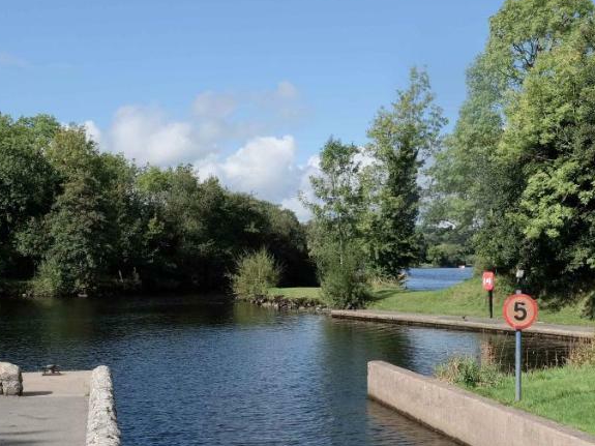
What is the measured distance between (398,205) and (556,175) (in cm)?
1974

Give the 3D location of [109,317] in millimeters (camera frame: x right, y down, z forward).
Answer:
(-10437, 5324, 47721)

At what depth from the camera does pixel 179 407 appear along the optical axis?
20134 millimetres

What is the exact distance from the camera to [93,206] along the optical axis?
69.3 meters

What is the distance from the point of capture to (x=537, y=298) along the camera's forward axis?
41.7 m

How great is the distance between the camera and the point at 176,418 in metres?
18.8

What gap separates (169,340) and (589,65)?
21.6m

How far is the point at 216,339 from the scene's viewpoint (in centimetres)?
3550

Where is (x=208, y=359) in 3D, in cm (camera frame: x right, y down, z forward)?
(-302, 473, 2898)

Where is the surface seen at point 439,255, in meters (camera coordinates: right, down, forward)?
(10.60, 2.40, 61.19)

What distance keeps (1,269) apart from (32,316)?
68.4ft

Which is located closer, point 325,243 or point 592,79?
point 592,79

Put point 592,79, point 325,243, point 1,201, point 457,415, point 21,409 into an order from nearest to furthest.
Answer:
point 21,409 → point 457,415 → point 592,79 → point 325,243 → point 1,201

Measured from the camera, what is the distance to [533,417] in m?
13.6

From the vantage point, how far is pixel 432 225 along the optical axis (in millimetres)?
60914

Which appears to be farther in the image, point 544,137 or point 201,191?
point 201,191

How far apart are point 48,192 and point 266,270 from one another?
78.7 ft

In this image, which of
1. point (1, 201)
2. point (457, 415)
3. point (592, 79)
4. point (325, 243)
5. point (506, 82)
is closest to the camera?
point (457, 415)

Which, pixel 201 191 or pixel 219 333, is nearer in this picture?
pixel 219 333

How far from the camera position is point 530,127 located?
3783 cm

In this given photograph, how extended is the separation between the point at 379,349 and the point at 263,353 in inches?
173

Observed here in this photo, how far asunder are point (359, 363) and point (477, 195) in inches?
783

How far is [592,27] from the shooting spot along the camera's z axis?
38207mm
